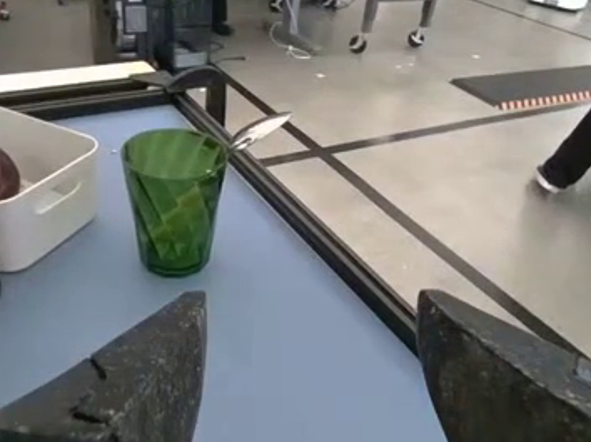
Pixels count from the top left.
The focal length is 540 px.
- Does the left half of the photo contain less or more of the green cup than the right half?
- more
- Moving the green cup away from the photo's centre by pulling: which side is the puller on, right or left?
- left
